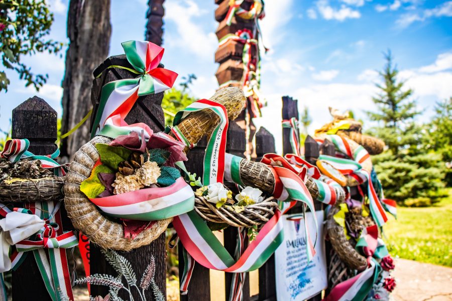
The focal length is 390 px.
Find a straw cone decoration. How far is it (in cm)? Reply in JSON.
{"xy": [209, 118], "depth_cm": 108.7}
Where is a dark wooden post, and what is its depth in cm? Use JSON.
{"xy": [286, 116], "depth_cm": 171.2}
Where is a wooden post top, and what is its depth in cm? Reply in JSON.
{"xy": [35, 125], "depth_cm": 94.2}
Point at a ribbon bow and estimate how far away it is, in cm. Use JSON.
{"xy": [131, 90], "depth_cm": 94.4}
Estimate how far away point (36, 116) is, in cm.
94.2
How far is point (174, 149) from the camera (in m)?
0.917
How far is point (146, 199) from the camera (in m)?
0.856
